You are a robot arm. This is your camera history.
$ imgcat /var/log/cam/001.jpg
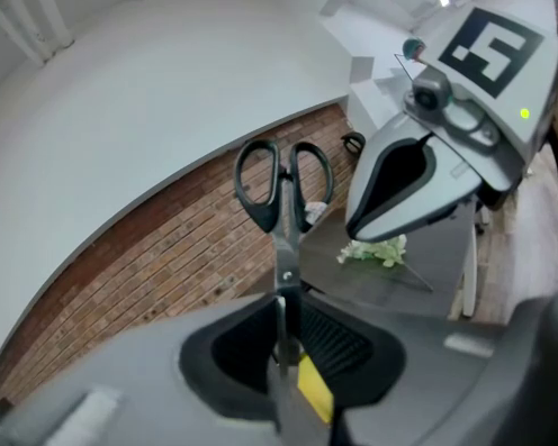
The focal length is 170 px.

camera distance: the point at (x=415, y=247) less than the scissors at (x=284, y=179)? nope
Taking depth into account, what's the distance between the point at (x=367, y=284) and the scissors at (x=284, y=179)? ~489 millimetres
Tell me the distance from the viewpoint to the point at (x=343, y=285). ~521 millimetres
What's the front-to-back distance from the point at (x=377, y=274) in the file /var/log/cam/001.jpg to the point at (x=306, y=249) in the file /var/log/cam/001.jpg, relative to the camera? ~426 millimetres
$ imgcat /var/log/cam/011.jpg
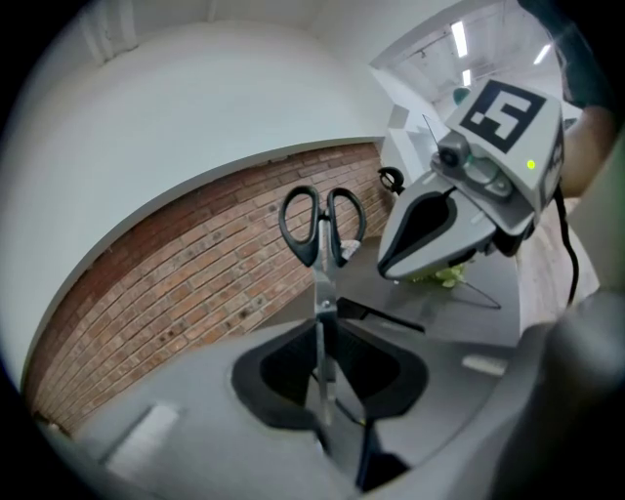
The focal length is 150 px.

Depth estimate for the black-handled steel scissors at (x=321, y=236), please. ~115 millimetres
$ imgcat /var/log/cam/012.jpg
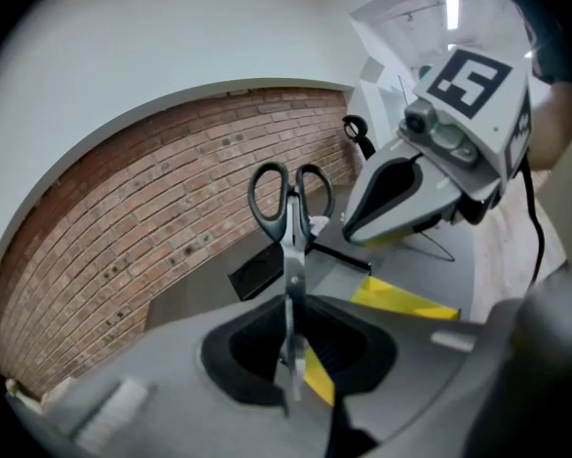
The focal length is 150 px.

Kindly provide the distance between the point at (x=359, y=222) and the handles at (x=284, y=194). ~76 millimetres
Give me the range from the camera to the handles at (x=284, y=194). ~113 millimetres
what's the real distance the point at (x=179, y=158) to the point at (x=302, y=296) ~697 millimetres
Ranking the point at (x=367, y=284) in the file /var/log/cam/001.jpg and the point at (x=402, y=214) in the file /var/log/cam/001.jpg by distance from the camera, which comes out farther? the point at (x=367, y=284) in the file /var/log/cam/001.jpg
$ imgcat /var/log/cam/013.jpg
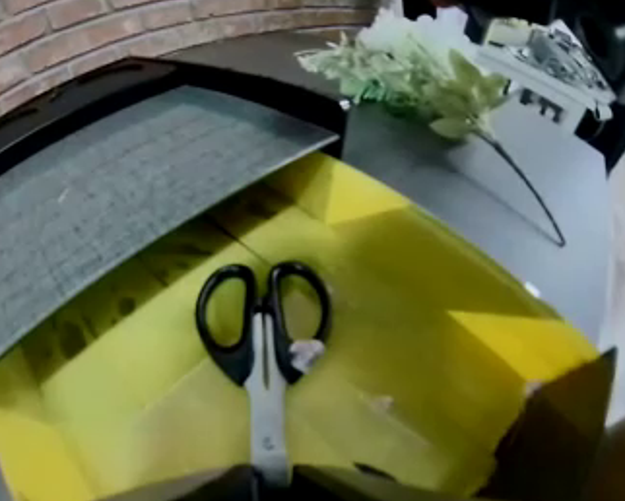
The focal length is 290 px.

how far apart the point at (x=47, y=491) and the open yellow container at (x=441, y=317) ~194 millimetres
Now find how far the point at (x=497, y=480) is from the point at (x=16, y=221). ~255 millimetres
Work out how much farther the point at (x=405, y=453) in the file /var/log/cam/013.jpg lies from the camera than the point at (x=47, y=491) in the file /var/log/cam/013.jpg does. ~54 millimetres
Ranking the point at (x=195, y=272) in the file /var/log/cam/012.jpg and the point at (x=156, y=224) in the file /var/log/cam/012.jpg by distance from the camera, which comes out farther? the point at (x=195, y=272) in the file /var/log/cam/012.jpg
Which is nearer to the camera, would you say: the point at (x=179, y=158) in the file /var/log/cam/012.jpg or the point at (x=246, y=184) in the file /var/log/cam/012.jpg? the point at (x=179, y=158) in the file /var/log/cam/012.jpg
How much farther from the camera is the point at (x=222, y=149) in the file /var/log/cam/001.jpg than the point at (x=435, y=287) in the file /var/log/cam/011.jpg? 400 millimetres
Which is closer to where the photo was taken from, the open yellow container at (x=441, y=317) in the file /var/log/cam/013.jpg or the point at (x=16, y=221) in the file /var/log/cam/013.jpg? the point at (x=16, y=221) in the file /var/log/cam/013.jpg
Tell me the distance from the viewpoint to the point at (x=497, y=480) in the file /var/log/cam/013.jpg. ~98 millimetres
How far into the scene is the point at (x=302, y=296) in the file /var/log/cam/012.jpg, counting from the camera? ~106 millimetres
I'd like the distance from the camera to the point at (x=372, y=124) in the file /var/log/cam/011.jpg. ~960 millimetres
